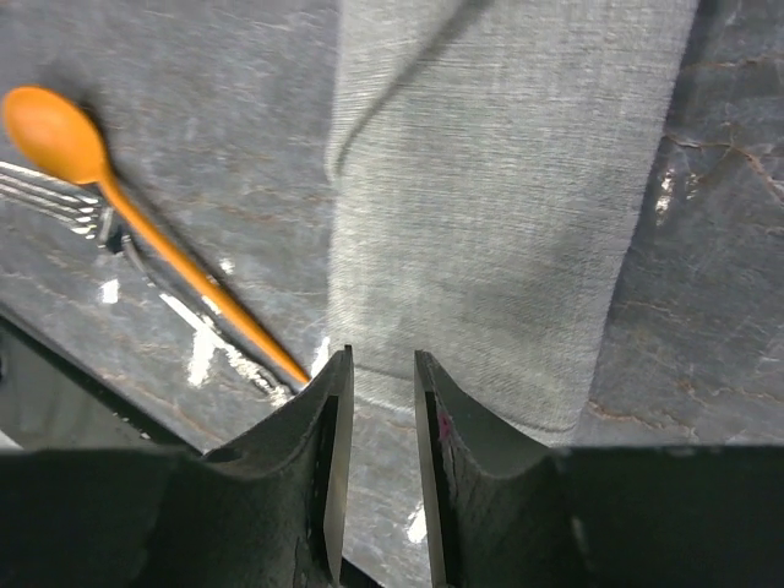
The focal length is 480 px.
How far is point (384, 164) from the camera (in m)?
0.148
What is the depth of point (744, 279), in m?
0.133
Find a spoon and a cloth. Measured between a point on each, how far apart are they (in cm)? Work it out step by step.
Spoon: pixel (47, 128), depth ≈ 20.6 cm
Cloth: pixel (496, 125), depth ≈ 13.0 cm
Difference in the image plane ≈ 18.0 cm
Depth difference = 20.6 - 13.0 = 7.6 cm
Total distance = √(difference in the image plane² + depth difference²) = √(18.0² + 7.6²) = 19.5 cm
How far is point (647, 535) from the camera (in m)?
0.031
